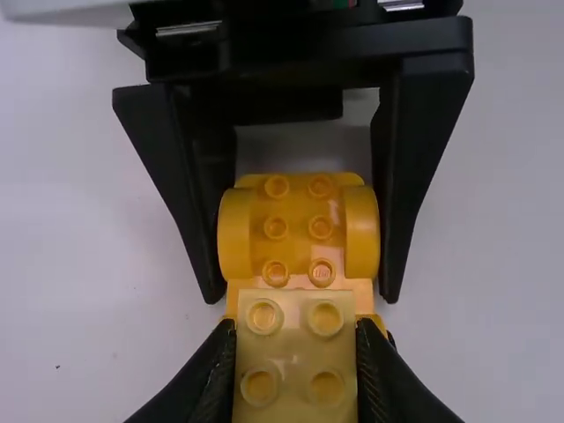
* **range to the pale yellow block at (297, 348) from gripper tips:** 0.004 m
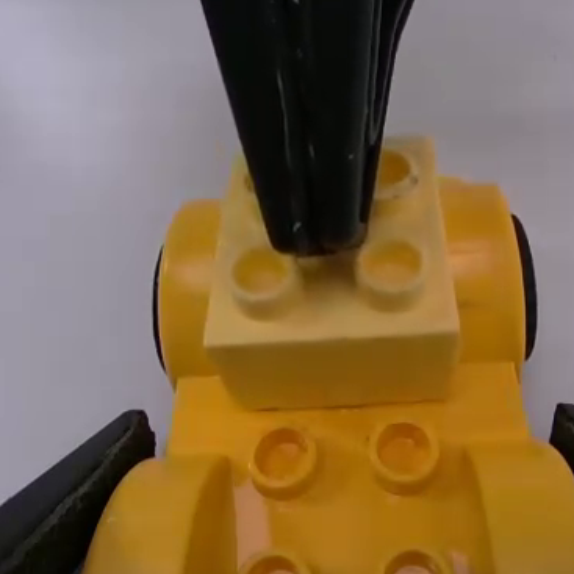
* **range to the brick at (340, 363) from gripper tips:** 0.019 m
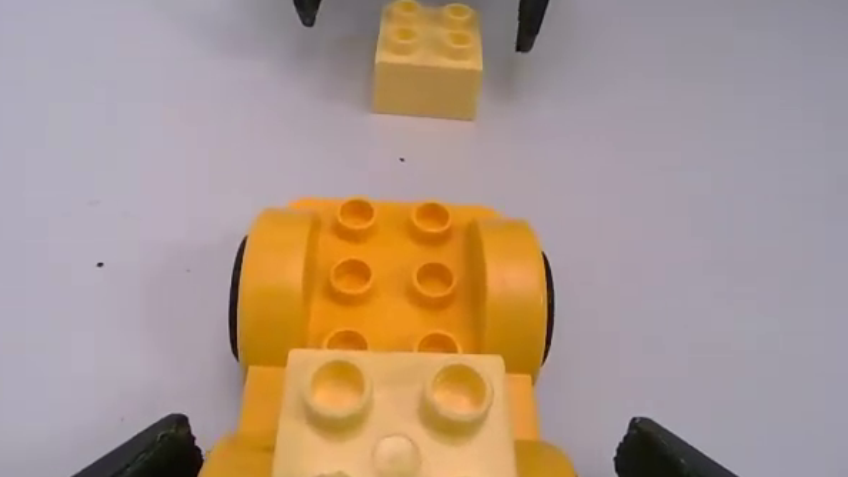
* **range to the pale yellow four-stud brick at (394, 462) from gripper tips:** 0.024 m
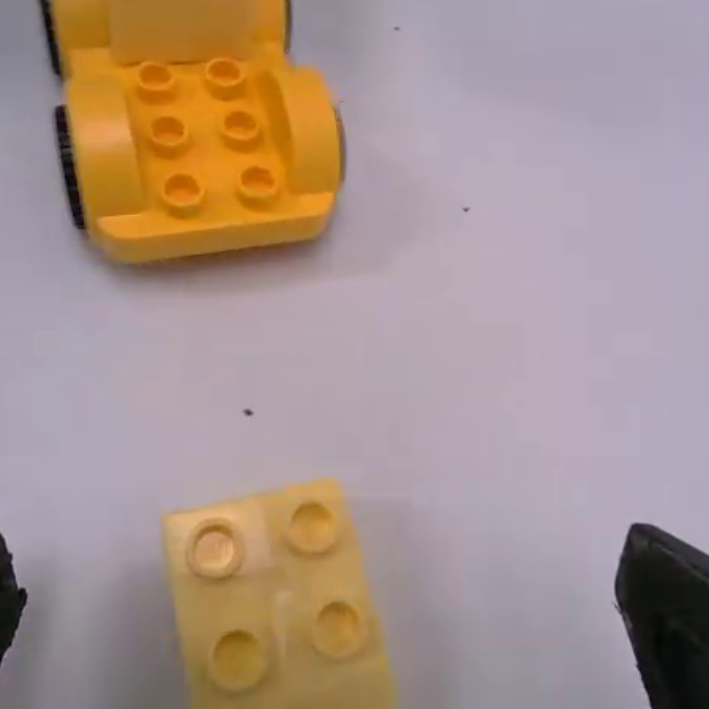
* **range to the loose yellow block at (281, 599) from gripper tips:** 0.011 m
